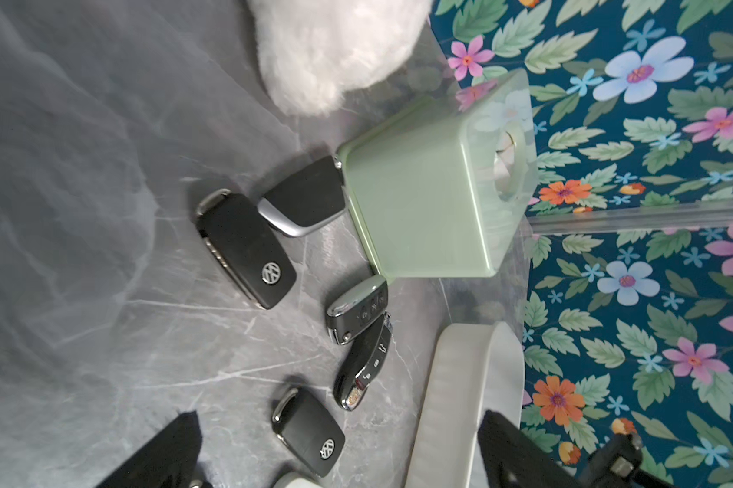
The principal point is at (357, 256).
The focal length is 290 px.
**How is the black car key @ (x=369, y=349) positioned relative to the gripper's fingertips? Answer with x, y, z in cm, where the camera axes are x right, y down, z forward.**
(1.9, 1.6, 14.1)

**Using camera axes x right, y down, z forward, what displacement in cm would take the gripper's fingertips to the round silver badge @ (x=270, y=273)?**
(-4.4, -4.4, 7.6)

